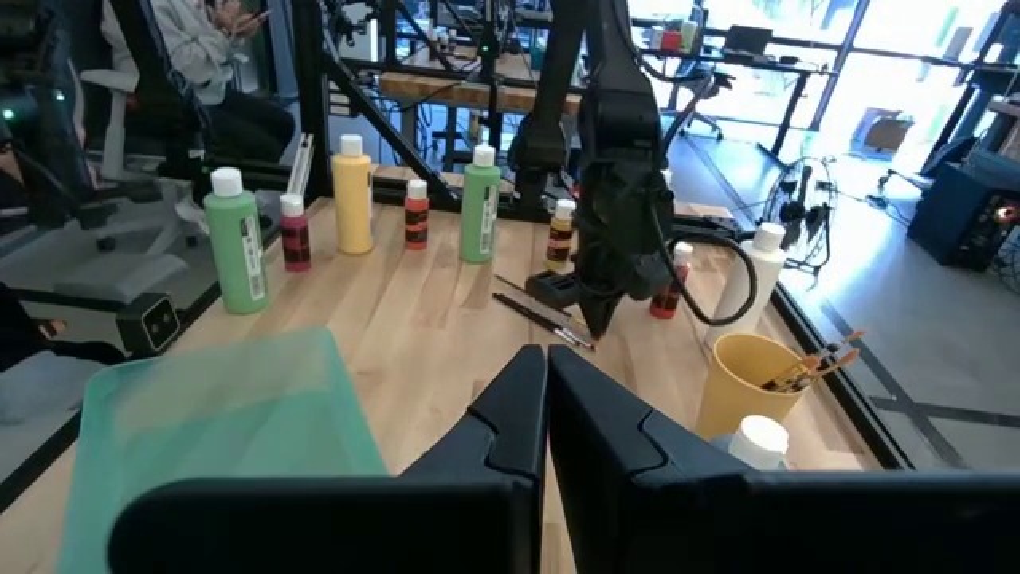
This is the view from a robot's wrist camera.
If the robot finishes with the white bottle seen at (759,445) and moves on to the yellow bottle seen at (353,176), is its sideways motion in the image to the right or left? -> left
If this photo were printed and then turned round through a full circle, which side would the yellow bottle seen at (353,176) be on, left or right? -> left
To tow the green bottle seen at (231,212) over to the white bottle seen at (759,445), which way should the robot drag it, left or right? -> right
To keep a napkin apart from the yellow cup, which side of the photo, left or right, should it be placed on? -> left
If the green bottle seen at (231,212) were put where the white bottle seen at (759,445) is and the white bottle seen at (759,445) where the green bottle seen at (231,212) is, would the white bottle seen at (759,445) be moving away from the camera? -> yes
To stretch a string straight from the camera to one object, which needs the longer string, the white bottle seen at (759,445) or the yellow bottle seen at (353,176)? -> the yellow bottle
